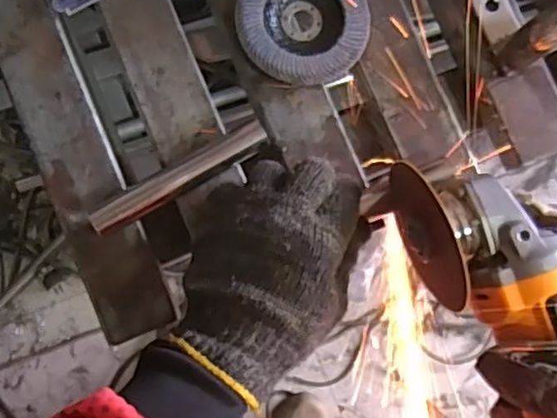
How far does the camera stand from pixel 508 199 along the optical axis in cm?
39.1

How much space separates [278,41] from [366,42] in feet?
0.20

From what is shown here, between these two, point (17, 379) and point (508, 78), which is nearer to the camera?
point (508, 78)

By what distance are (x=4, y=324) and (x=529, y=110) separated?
101.1cm

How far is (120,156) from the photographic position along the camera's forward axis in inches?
17.92

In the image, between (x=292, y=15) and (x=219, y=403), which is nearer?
(x=219, y=403)

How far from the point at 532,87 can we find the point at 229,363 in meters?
0.28

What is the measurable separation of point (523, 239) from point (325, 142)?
0.458 feet

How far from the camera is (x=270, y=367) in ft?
1.21

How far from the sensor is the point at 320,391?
124.4 centimetres

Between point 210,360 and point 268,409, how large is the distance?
891 mm

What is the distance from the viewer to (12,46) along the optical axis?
16.81 inches

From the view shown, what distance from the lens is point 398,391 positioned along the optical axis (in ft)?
4.16

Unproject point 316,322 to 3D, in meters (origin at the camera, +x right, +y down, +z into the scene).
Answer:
(0.021, 0.064, 0.372)

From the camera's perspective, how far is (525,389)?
1.203ft

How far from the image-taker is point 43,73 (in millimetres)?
429

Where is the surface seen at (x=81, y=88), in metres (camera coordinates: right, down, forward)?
(-0.132, -0.081, 0.430)

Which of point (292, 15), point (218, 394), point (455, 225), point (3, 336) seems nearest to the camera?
point (218, 394)

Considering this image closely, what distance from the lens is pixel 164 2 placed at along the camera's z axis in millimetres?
442

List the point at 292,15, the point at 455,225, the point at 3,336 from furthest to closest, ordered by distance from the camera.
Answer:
the point at 3,336, the point at 292,15, the point at 455,225

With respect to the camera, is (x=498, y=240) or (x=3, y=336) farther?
(x=3, y=336)

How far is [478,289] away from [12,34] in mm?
341

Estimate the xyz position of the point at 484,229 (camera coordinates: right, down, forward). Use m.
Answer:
(0.119, 0.011, 0.387)
